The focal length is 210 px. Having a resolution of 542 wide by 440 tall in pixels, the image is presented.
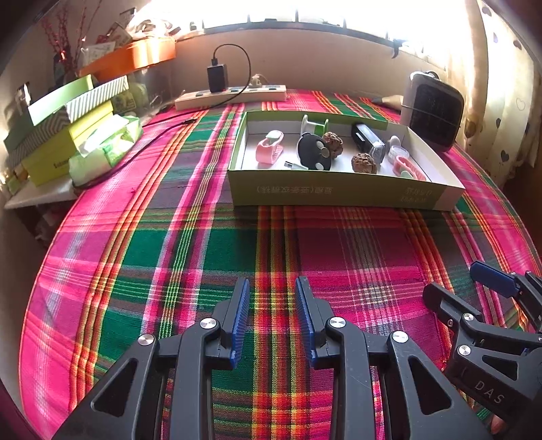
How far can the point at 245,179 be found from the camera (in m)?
0.15

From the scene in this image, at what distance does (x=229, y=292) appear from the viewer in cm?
12.7

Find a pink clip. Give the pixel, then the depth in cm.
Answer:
[269,151], 19.8 cm

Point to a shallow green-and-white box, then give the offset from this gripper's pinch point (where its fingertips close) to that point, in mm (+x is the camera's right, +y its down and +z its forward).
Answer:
(339,196), offset (56, -62, 33)

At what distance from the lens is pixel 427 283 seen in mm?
124

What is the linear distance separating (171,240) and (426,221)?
23.4 centimetres

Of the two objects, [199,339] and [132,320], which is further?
[132,320]

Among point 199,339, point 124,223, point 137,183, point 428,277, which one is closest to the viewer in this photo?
point 199,339

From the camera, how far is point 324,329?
0.07m

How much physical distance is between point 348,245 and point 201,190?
142mm

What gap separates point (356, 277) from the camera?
0.433ft

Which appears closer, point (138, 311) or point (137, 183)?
point (138, 311)

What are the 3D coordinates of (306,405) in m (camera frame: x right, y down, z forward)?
(0.019, 0.094, 0.082)

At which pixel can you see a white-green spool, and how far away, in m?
[315, 125], 0.228 m

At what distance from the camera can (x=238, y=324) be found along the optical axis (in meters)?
0.08

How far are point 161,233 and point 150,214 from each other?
0.104 ft

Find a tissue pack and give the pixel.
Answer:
(105, 149)

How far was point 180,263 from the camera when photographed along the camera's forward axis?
141 mm

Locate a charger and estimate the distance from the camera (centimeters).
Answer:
(216, 78), 36.0 centimeters

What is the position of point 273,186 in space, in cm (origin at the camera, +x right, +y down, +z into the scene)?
(0.2, -3.3, 15.6)

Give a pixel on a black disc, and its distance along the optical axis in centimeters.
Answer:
(313, 154), 18.9 centimeters

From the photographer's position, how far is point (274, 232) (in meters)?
0.16

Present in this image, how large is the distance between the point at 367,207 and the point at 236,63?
0.58 meters
